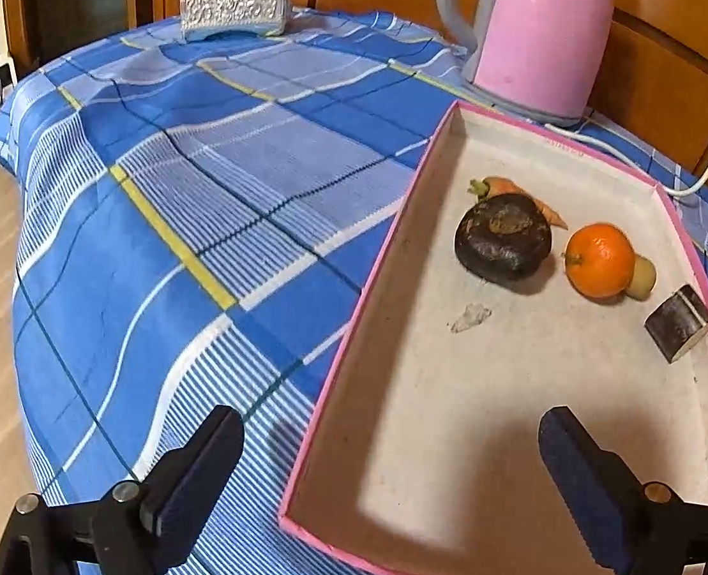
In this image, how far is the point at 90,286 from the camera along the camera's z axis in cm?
19.1

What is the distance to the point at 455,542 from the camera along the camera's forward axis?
0.106 m

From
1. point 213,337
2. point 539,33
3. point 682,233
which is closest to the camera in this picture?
point 213,337

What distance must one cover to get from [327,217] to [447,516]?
15.5 centimetres

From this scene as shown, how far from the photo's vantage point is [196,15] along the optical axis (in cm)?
45.9

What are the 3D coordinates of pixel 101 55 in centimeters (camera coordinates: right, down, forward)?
(-42.8, -38.1, 46.5)

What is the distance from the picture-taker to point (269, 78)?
14.41 inches

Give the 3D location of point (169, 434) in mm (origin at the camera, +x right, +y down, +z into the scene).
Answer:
(-82, 63, 150)

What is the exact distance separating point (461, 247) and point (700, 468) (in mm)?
170

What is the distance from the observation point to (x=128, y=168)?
0.225 m

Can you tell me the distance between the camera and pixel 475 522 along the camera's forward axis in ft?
0.363

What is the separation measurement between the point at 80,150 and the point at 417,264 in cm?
28.7

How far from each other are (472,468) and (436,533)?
1.08 inches

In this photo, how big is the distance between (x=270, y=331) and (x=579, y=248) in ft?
0.502

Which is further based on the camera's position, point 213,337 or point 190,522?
point 213,337

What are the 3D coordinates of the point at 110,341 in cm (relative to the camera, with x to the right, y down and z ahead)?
(-12.8, 2.7, 17.6)

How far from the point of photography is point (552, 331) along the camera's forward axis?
168 mm

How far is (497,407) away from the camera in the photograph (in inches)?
5.55

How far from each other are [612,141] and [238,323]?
1.441ft

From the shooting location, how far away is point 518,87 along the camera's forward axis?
32.7 centimetres

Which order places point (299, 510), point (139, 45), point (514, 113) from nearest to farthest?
1. point (299, 510)
2. point (514, 113)
3. point (139, 45)

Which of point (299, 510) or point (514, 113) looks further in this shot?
point (514, 113)

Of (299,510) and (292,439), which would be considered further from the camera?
(292,439)
